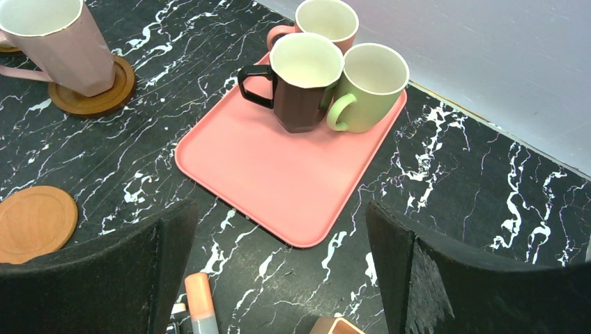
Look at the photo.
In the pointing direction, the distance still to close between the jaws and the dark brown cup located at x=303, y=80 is 20.3 cm.
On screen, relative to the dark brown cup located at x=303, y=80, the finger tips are lower.
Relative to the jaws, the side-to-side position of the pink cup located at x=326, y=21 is 5.3 cm right.
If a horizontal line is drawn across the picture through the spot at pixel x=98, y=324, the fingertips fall above it.
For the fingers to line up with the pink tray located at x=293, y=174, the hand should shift 0.6 cm right.
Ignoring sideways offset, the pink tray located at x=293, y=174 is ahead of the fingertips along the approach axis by 16.9 cm.
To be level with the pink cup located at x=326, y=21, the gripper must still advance 33.3 cm.
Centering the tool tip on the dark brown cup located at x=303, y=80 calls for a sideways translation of 1.9 cm right.
